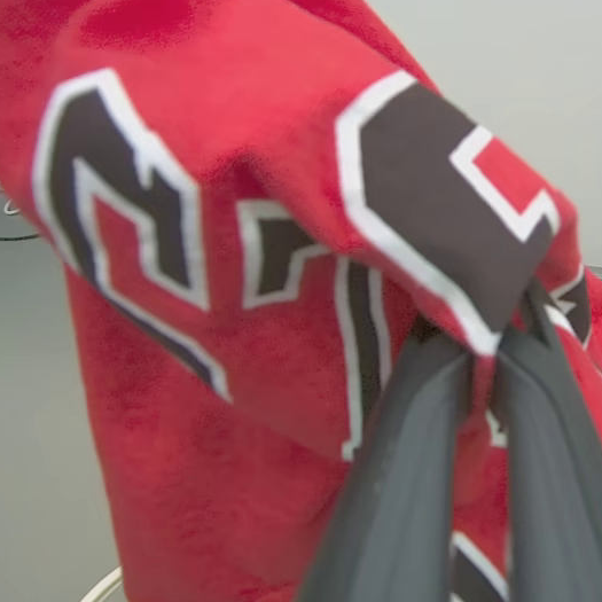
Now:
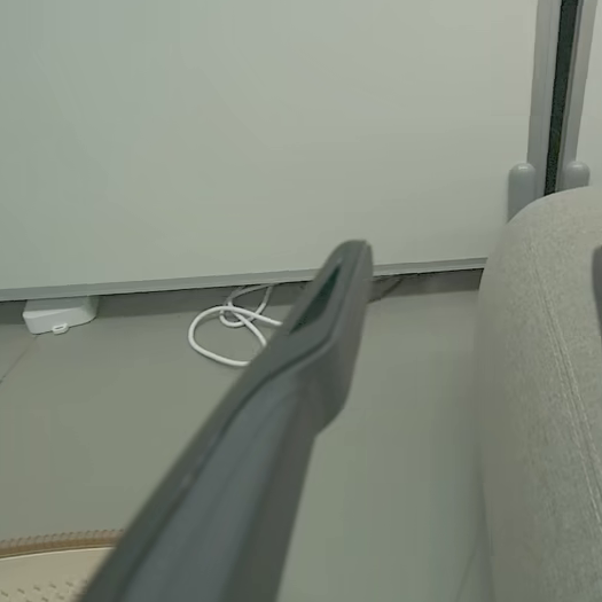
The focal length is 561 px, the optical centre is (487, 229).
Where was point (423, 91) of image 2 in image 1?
out of view
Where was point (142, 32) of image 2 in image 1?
[466, 4]
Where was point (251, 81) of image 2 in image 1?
[565, 62]
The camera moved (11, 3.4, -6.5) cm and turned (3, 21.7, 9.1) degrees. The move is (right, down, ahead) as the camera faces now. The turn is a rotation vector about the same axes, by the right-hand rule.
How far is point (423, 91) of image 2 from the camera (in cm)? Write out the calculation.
In image 1: out of view, so can't triangulate
Depth by eye ≈ 71.7 cm
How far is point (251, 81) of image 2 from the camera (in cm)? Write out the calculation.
In image 1: (565, 62)
Lens distortion: small
Without the rotation = (565, 62) rotated by (-3, -21.7, -9.1) degrees = (325, 96)
Disparity in x = 325 - 251 = 74 px
Pixels from centre = 325 - 487 = -162 px
Depth = (focal length × move right - pixels from centre × move ahead) / disparity = (561 × 11 - (-162) × (-6.5)) / 74 = (6171 - 1053) / 74 = 5118 / 74 = 69.2 cm
